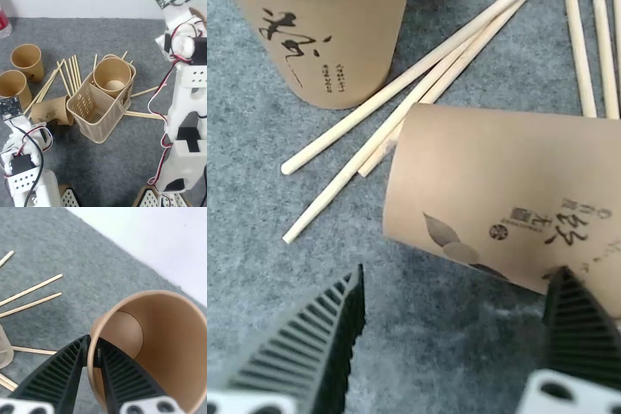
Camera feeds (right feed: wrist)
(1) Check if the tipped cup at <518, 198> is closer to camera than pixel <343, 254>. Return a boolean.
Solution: True
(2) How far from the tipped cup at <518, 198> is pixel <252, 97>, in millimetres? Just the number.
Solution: 124
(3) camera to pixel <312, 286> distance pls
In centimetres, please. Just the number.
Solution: 15.5
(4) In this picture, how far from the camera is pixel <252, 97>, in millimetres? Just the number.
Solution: 168
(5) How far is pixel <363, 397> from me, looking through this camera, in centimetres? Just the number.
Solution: 14.9
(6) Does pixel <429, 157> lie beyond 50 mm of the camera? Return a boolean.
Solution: True
